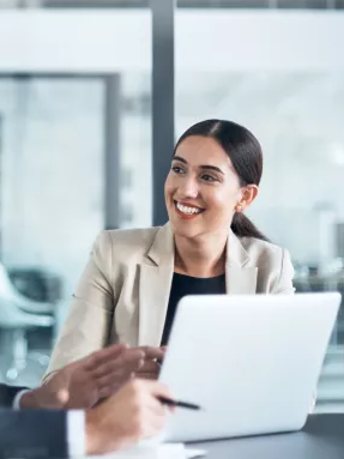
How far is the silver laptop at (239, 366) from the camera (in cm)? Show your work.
Edge pixels: (161, 366), (322, 366)
True size ≈ 31.0 cm
Size in the image = 322 - 161 = 161 px
Focal length ≈ 980 px
Distance from the camera = focal length * true size / size in the image = 980 * 31.0 / 161 = 188.7 cm
